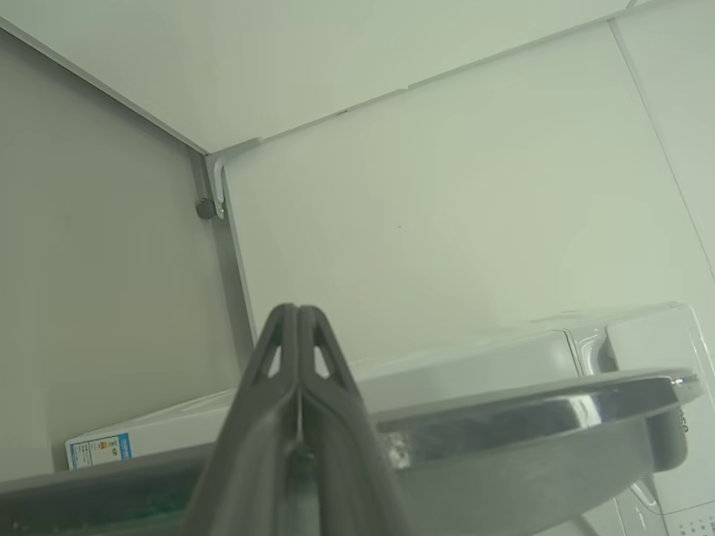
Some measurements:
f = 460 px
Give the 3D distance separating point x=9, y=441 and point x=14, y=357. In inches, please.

Estimated: 4.4 inches.

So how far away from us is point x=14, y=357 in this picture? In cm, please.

Point x=14, y=357 sits about 58.6 centimeters away.

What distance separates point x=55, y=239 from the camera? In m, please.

That's 0.717 meters.

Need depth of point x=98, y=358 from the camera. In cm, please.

72.2 centimeters or so.

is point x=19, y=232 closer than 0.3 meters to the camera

No

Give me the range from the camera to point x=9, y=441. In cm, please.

Looks like 54.6 centimeters.

